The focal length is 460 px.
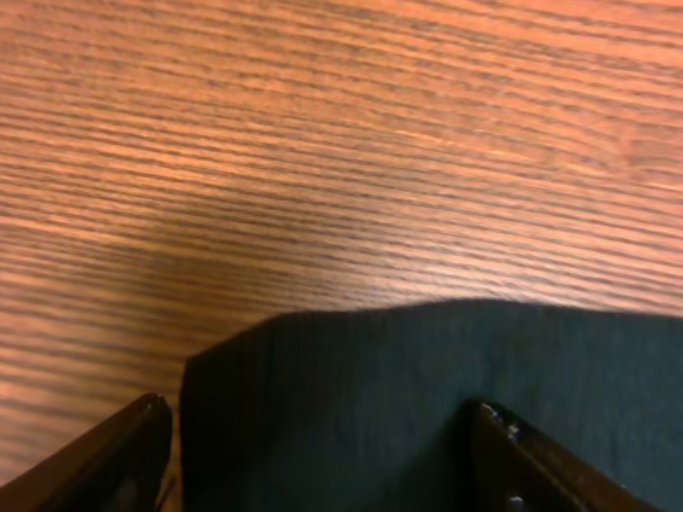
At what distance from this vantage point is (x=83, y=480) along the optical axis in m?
0.062

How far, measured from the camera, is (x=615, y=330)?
0.103 metres

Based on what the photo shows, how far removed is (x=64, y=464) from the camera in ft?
0.205

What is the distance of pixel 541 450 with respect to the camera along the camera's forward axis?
0.072 m

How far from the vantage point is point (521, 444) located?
7.5 cm

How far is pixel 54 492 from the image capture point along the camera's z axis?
56 mm

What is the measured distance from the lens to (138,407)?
83mm
